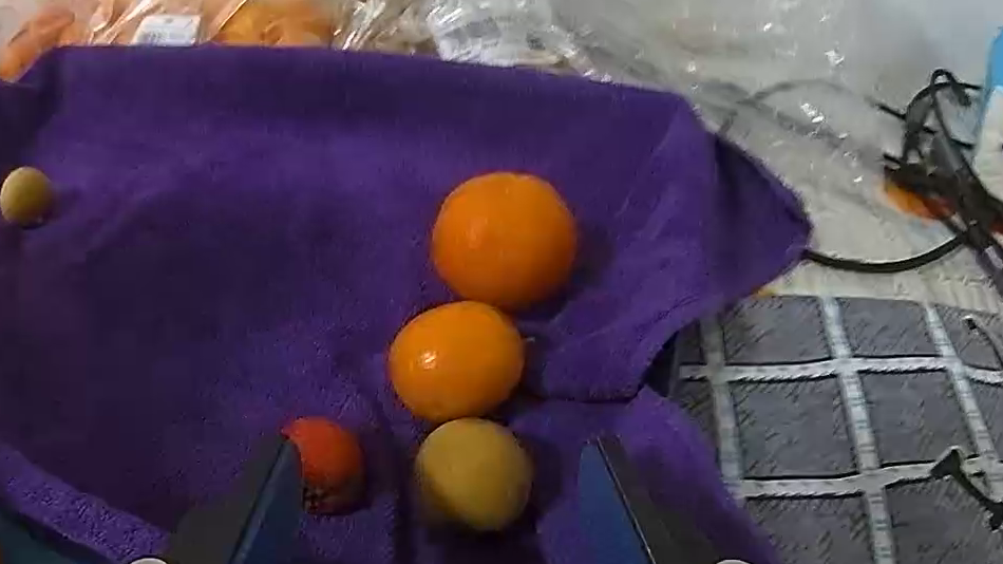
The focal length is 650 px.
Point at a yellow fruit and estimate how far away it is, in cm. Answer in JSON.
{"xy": [471, 463], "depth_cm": 13.8}
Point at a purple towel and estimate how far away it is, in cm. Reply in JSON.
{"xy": [225, 273], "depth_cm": 21.3}
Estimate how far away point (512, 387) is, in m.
0.159
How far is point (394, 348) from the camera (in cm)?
16.4
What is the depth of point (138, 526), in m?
0.116
